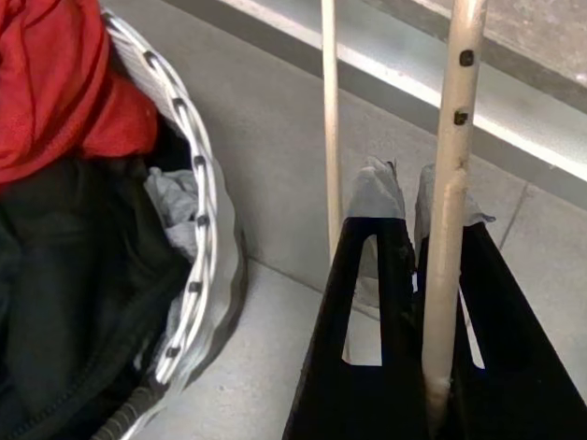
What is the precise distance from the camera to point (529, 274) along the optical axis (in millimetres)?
693

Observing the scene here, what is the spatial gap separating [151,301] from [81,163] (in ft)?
0.347

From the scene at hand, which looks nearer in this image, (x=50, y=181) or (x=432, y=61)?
(x=50, y=181)

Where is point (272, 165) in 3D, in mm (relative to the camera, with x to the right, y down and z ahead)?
(-24, -67, 755)

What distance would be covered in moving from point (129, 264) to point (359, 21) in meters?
0.346

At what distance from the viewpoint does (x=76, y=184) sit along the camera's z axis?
1.287 ft

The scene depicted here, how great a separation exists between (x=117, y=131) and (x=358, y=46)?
31.8 centimetres

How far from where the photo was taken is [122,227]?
39.0cm

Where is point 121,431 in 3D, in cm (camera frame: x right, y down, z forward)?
(-8.9, 11.0, 32.9)

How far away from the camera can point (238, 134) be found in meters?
0.761

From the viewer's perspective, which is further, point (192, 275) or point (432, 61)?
point (432, 61)

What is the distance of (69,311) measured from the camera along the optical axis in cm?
35.8

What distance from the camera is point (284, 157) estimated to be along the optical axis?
2.476 feet

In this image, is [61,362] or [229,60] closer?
[61,362]

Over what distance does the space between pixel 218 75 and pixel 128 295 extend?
1.502 feet

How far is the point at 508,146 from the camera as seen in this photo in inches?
25.54

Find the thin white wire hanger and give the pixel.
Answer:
[457, 80]

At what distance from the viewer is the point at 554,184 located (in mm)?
674
